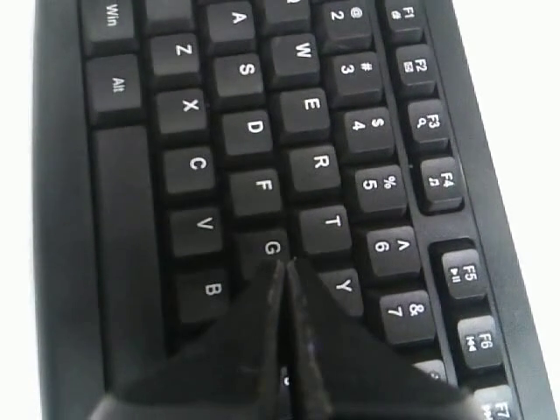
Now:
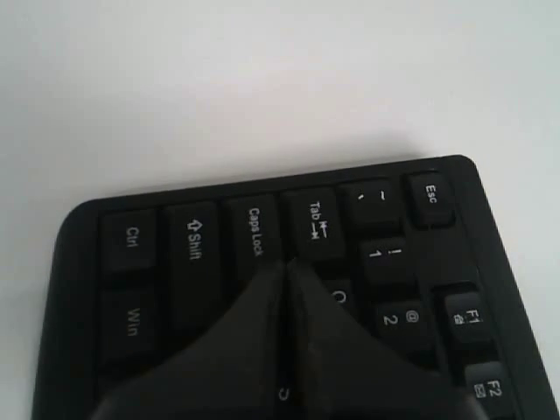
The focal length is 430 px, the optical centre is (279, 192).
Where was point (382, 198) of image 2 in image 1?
out of view
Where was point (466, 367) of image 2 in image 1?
[398, 51]
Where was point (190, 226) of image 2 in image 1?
out of view
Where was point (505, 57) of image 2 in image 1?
out of view
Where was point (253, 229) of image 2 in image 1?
out of view
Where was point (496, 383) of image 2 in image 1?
[422, 63]
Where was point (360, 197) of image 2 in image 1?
out of view
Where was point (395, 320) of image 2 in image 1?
[340, 16]
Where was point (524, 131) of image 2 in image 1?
out of view
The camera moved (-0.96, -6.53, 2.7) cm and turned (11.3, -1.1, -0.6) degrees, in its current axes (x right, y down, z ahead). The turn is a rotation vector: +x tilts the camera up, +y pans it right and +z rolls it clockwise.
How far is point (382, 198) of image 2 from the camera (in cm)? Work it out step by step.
In image 1: out of view, so can't triangulate
Depth by eye ≈ 13.7 cm
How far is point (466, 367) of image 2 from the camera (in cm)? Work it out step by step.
In image 1: (398, 51)
Lens distortion: small
With the camera's turn undone = (398, 51) rotated by (-11.3, 1.1, 0.6) degrees = (403, 141)
Parallax in y = 141 - 367 = -226 px
Pixels from centre = 141 - 192 = -51 px
Depth = (focal length * move down - pixels from centre * move ahead) / parallax = (430 * (-6.53) - (-51) * 2.7) / (-226) = (-2807.9 - (-137.7)) / (-226) = -2670.2 / (-226) = 11.8 cm
